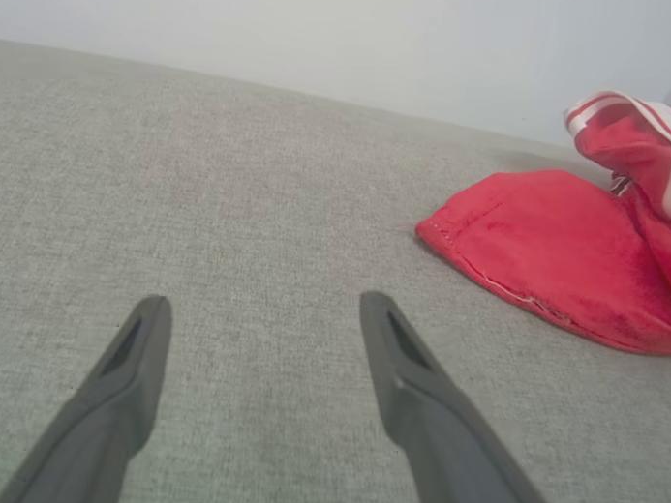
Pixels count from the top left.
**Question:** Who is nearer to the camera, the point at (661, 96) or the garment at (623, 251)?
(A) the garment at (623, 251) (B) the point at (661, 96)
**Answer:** A

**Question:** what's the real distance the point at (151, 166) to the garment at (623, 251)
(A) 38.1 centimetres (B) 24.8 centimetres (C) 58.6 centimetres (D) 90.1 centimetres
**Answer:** B

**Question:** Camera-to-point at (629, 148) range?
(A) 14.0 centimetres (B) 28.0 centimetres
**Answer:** B

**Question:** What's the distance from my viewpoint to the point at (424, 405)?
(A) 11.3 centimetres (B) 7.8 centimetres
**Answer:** B

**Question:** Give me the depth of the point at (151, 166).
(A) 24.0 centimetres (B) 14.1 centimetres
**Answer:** A

